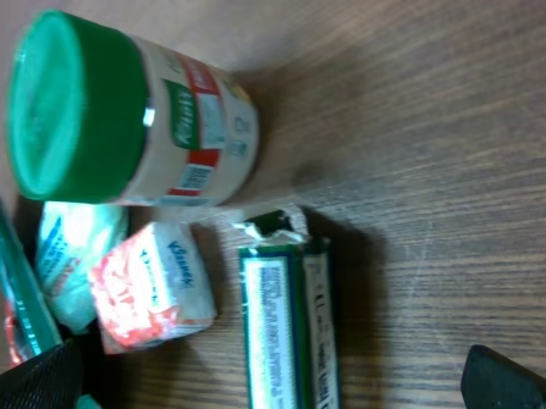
If someone behind the camera can't find the jar, should I say check to the left or right of the green packet at (285, 266)?
left
Would lifting the jar straight up in the picture leave it on the left side of the image?
yes
